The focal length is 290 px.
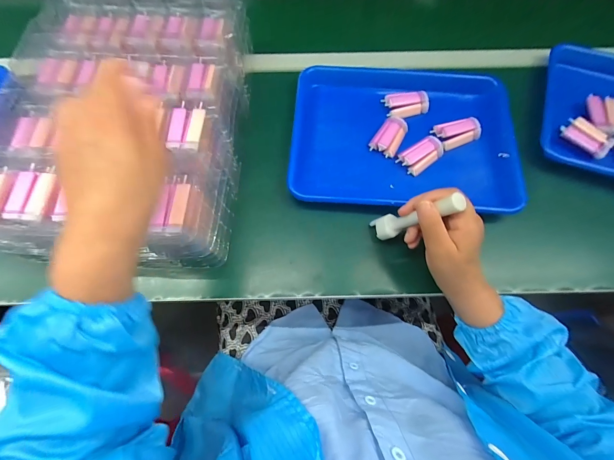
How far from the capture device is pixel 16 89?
15.15 inches

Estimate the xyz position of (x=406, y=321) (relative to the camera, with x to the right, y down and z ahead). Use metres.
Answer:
(0.172, 0.159, 0.499)

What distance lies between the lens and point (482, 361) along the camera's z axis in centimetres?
34.1

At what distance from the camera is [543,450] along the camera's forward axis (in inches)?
9.91

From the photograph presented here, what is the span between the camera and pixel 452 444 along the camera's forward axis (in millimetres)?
255

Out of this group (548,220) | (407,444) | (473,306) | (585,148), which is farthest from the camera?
(548,220)

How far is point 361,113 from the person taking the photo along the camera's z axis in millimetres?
483

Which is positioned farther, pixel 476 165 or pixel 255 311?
pixel 255 311

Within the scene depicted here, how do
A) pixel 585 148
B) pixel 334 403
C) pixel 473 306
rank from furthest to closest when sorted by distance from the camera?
pixel 585 148
pixel 473 306
pixel 334 403

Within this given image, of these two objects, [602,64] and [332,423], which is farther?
[602,64]

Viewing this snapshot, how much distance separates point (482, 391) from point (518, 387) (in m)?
0.067

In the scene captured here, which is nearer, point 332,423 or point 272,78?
point 332,423

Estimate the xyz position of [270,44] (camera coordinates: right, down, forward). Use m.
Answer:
(-0.102, -0.520, 0.809)

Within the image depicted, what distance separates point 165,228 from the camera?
310 mm

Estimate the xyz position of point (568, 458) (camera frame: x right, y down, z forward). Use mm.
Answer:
(215, 188, 238)

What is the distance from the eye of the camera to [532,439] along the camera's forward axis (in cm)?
26.8

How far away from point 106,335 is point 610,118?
724 millimetres

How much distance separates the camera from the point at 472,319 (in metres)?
0.340

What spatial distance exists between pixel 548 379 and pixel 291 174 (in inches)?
15.33

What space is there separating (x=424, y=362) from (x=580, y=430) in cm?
18.9

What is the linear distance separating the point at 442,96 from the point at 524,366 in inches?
15.89

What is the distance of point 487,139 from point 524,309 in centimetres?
26.1

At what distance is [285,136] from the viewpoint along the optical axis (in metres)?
0.473
